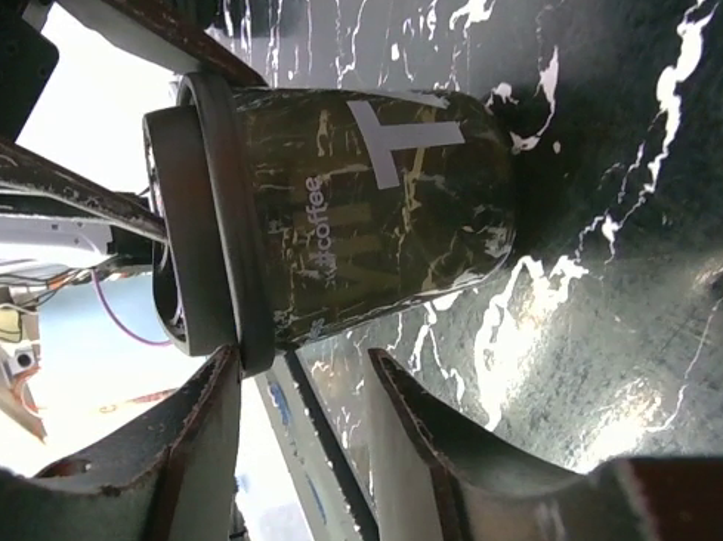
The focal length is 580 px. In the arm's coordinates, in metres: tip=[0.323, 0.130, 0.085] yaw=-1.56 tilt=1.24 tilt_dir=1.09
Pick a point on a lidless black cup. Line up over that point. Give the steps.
Lidless black cup: pixel (326, 210)
Going straight down, the gripper lands at: (552, 307)
Offset right in the picture ≈ -0.008 m
Offset up in the picture ≈ 0.036 m
Picture right, in the arm's axes = (cos(yaw), sin(yaw)) = (cos(-1.56), sin(-1.56)) = (0.011, -1.000)
Picture up, in the arm's axes = (-sin(yaw), cos(yaw)) = (1.000, 0.011)
Move = offset right · picture right + offset up · picture up = -0.008 · (0.011, -1.000) + 0.036 · (1.000, 0.011) = (0.036, 0.008) m
Target = tip + move = (0.323, 0.130) + (0.036, 0.008) = (0.359, 0.138) m
Distance to move = √(0.036² + 0.008²) = 0.037 m
Lined up before moving (within 0.02 m)? 0.037 ≥ 0.02, so no
